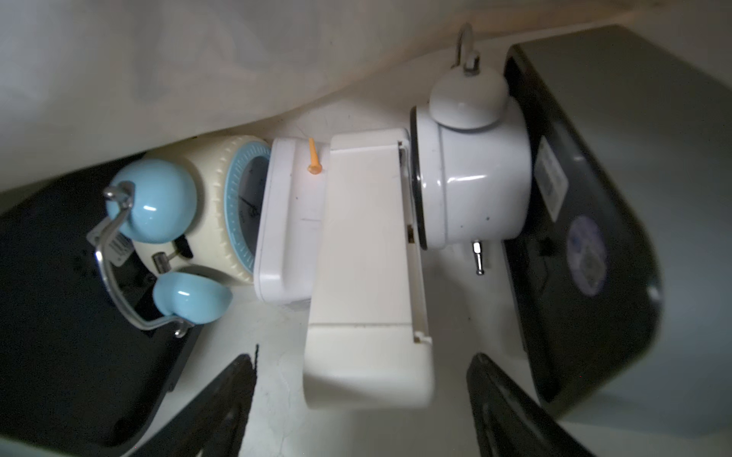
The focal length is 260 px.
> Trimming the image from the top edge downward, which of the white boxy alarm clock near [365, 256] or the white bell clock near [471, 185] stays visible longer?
The white boxy alarm clock.
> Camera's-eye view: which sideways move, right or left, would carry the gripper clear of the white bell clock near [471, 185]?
Left.
